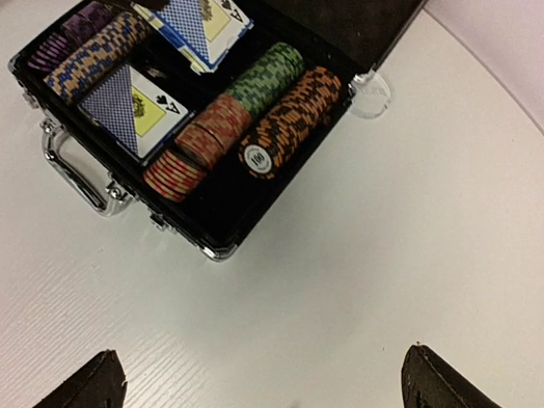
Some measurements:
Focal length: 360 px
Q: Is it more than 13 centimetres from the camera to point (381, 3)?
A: yes
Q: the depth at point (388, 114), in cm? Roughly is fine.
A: 37
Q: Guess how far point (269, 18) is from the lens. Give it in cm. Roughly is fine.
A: 33
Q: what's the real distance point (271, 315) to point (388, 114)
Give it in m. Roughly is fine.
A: 0.24
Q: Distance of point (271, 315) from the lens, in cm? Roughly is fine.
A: 29
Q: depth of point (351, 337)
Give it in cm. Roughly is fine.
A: 30
